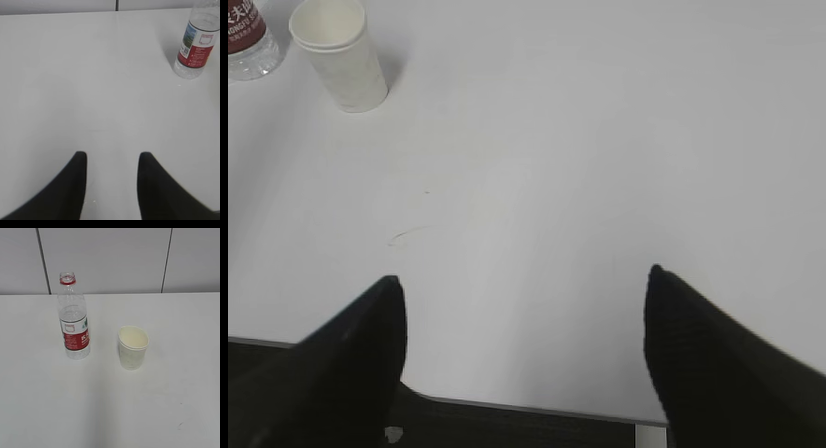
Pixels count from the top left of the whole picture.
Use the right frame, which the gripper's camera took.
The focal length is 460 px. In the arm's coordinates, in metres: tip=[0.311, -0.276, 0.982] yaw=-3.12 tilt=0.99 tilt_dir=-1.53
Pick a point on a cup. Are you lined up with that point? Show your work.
Cup: at (338, 55)
Going straight down, the gripper lands at: (529, 419)
Gap right in the image ≈ -0.157 m
Gap up in the image ≈ 0.277 m
Image right, in the arm's axes = (cos(yaw), sin(yaw)) = (cos(-3.12), sin(-3.12)) = (-1.000, -0.022)
Image up, in the arm's axes = (-sin(yaw), cos(yaw)) = (0.022, -1.000)
Move = gap right × image right + gap up × image up = -0.157 × (-1.000, -0.022) + 0.277 × (0.022, -1.000) = (0.163, -0.274) m
Goal = tip + move = (0.311, -0.276) + (0.163, -0.274) = (0.474, -0.550) m
Length of the move = √(0.163² + (-0.274)²) = 0.319 m
Lined up (within 0.02 m)? 0.319 ≥ 0.02, so no
